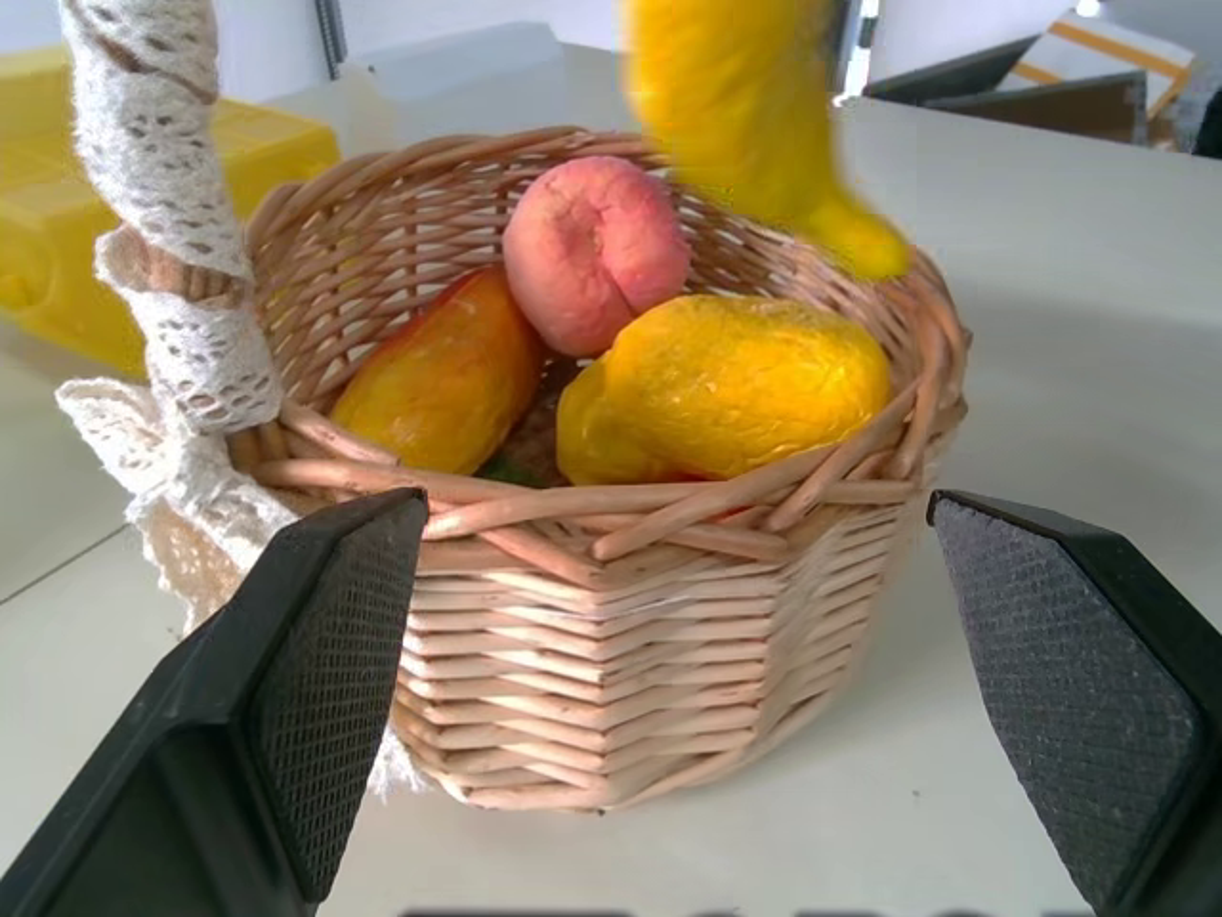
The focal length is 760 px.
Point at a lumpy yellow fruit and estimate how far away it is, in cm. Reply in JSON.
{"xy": [737, 383], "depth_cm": 18.7}
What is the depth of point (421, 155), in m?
0.25
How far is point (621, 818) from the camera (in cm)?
19.0
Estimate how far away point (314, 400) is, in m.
0.25
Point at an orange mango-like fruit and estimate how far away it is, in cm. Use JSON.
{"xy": [451, 375], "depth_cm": 24.9}
